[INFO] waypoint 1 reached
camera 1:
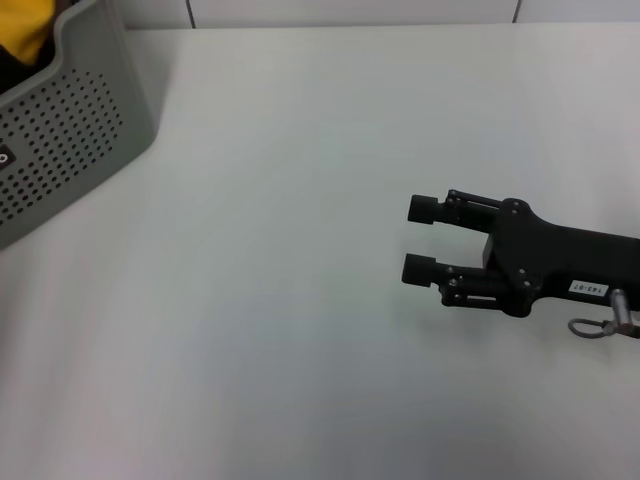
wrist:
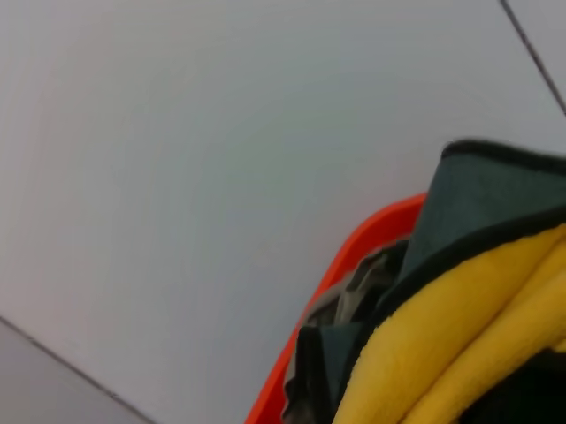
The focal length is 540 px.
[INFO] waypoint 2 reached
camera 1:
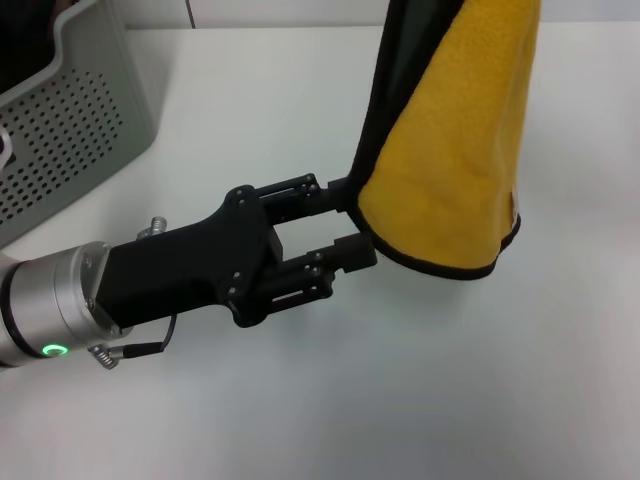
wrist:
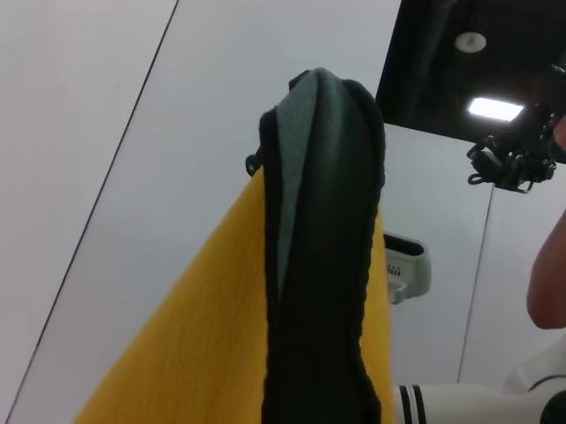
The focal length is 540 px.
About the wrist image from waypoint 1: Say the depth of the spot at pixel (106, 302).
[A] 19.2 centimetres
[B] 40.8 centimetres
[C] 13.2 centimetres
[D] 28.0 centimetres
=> B
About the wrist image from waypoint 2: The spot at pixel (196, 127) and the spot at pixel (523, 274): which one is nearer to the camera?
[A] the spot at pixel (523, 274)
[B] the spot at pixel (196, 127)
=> B
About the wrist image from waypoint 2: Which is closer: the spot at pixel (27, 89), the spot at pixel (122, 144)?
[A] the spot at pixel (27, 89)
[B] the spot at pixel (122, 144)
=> A
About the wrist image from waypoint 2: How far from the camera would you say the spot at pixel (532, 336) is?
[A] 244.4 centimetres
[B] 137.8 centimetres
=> B
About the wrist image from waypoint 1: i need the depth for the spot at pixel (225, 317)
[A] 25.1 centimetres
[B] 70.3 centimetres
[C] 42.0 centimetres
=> C
